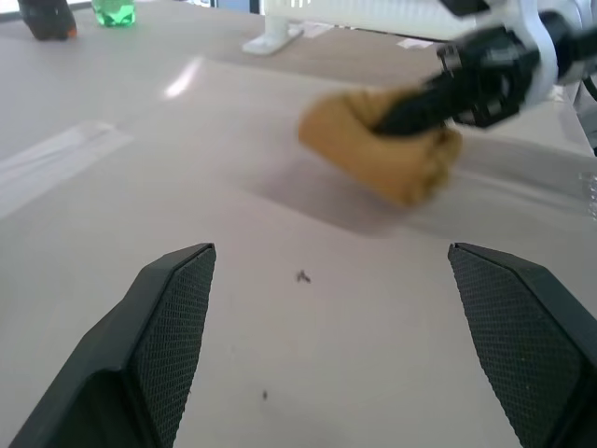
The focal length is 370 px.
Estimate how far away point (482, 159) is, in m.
0.296
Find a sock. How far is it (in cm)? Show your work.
Position in the image: (372, 140)
Endpoints: (326, 94), (447, 175)
Span in pixels = √((447 - 326)² + (175 - 94)²) = 146 px
True span ≈ 9.3 cm
Depth = focal length × true span / span in pixels = 370 × 9.3 / 146 = 23.6 cm
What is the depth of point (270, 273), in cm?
19.1
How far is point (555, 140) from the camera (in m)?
0.329
